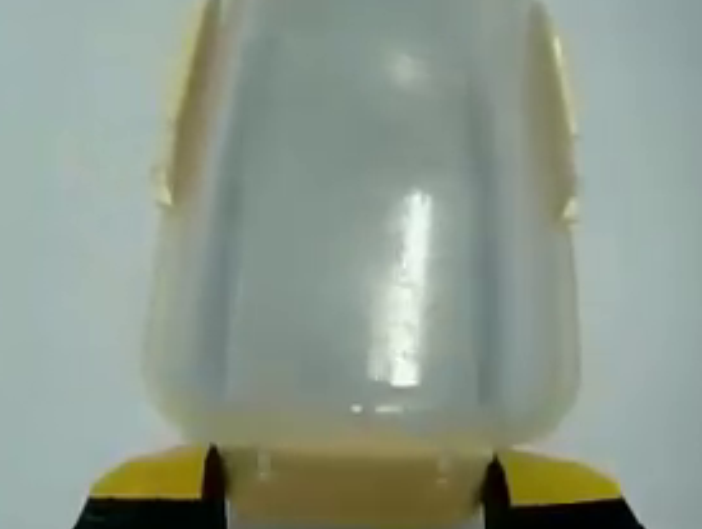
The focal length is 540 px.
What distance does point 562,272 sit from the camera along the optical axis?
0.202 meters

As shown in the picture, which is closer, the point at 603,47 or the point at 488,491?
the point at 488,491

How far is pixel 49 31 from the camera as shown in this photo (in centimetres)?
24.6

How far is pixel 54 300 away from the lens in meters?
0.204

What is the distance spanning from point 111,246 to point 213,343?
6.7 cm

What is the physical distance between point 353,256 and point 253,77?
0.083 meters

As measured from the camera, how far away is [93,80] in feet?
0.772

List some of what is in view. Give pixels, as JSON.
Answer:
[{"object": "side latches", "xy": [187, 95]}, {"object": "clear container", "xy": [366, 198]}]

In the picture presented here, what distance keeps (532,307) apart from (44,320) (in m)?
0.196

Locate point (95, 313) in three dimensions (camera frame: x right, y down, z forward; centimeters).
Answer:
(-10.3, 2.2, 20.3)

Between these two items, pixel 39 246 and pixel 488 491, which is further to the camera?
pixel 39 246

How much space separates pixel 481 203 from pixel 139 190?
14.1 cm

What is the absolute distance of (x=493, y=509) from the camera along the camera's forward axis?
3.66 inches

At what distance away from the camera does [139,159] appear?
0.222 metres

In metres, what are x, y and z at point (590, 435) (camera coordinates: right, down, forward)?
(0.091, 0.068, 0.187)

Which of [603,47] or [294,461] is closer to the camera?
[294,461]

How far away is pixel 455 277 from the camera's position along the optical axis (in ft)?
0.625

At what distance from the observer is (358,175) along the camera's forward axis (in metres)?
0.200
